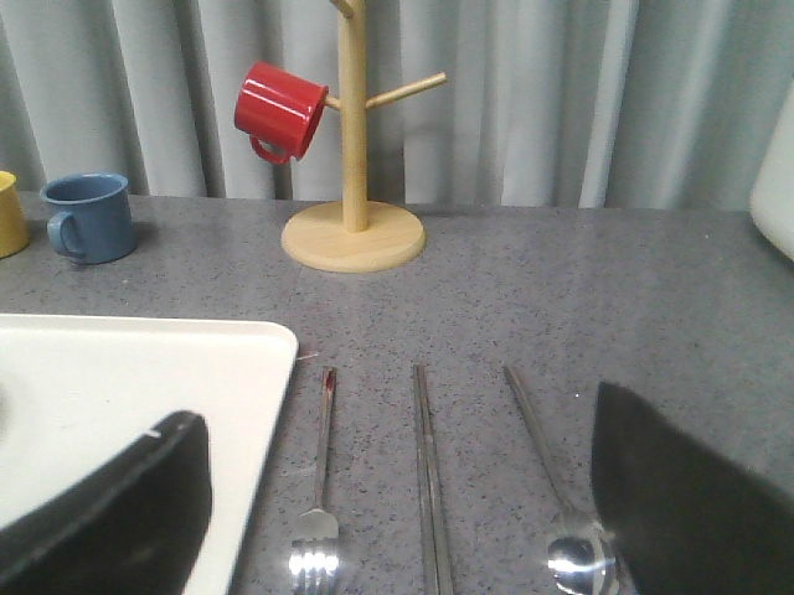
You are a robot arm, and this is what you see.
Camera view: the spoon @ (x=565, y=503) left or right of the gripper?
right

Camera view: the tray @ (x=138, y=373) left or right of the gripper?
left

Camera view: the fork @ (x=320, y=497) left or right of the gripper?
left

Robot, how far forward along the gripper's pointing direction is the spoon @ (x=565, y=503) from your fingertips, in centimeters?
approx. 18.8 cm

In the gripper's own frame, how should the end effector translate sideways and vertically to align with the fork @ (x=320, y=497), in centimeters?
4.6 cm left / 16.9 cm down

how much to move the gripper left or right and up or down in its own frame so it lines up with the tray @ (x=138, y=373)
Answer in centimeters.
18.9 cm left / 14.6 cm down

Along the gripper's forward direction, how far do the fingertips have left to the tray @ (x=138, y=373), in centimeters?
approx. 29.4 cm

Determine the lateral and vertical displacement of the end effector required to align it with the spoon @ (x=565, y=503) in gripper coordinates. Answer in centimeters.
9.4 cm right / 17.1 cm down

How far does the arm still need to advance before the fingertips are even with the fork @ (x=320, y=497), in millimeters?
approx. 189 mm

